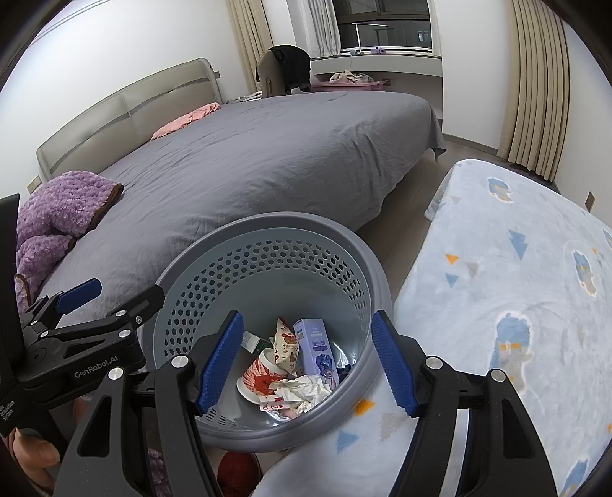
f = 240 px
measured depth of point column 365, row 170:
23.0 inches.
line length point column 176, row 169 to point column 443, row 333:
25.8 inches.
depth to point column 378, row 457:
4.5 inches.
